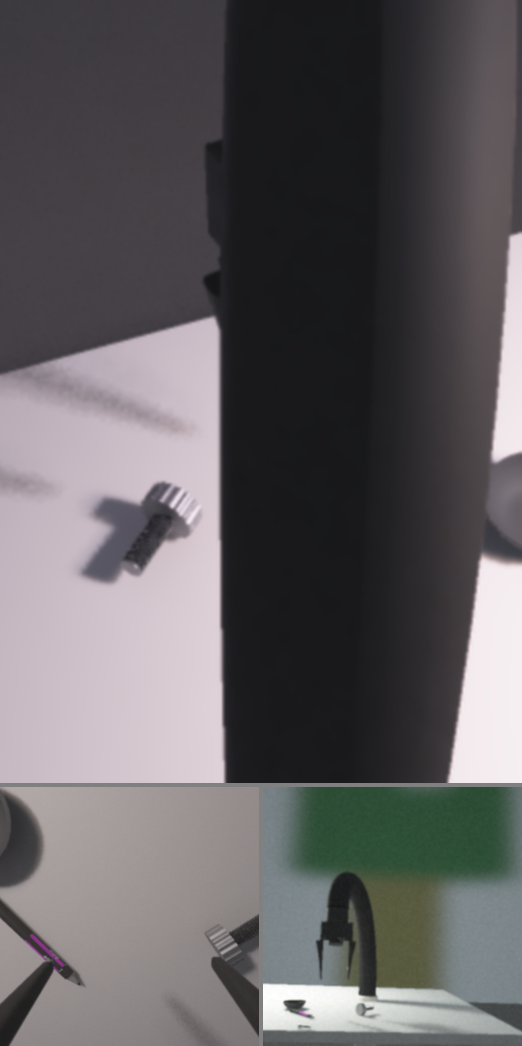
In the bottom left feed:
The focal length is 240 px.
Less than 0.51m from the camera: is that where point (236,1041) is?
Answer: yes
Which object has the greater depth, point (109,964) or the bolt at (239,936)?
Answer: point (109,964)
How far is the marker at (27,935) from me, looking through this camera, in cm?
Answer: 21.9cm
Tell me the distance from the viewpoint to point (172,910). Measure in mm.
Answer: 226mm
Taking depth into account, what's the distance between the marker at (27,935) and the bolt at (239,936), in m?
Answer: 0.192m
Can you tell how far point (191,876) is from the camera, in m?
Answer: 0.217m
